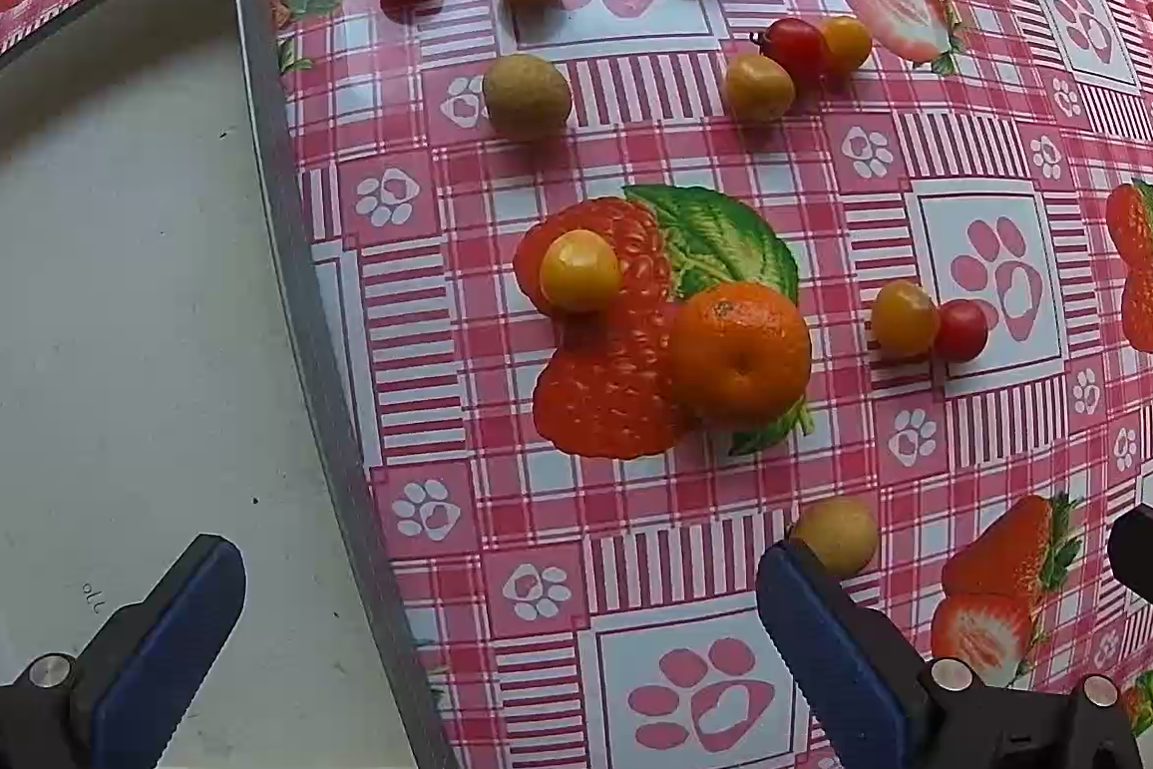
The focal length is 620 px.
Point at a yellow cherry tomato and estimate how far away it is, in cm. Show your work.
Location: (579, 271)
Edge pixels: (565, 232), (592, 314)
Span in the image = √((592 - 565)² + (314 - 232)²) = 86 px
True span ≈ 2.3 cm
Depth = focal length · true span / span in the image = 620 · 2.3 / 86 = 16.6 cm
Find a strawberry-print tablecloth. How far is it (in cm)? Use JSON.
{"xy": [690, 510], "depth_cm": 17.4}
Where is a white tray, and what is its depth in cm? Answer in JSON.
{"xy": [91, 380], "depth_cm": 18.8}
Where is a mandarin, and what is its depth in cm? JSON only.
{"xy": [739, 353], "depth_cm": 14.3}
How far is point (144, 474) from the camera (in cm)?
18.5
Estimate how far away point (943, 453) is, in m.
0.17
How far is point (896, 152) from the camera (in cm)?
17.1
